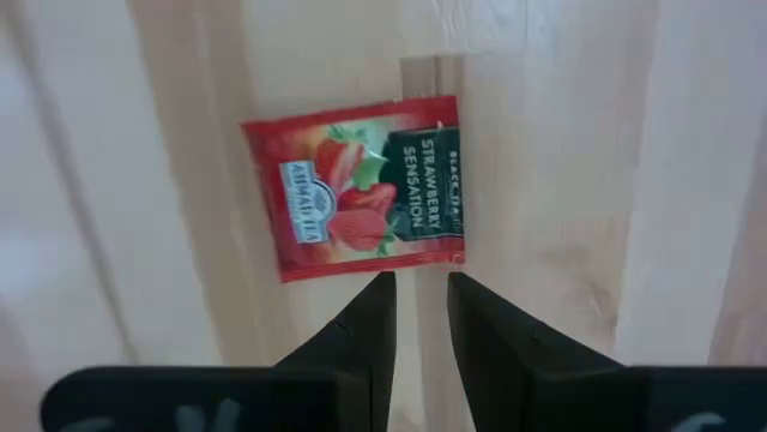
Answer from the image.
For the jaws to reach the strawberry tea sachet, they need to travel 0.02 m to the left, 0.02 m up and 0.05 m forward.
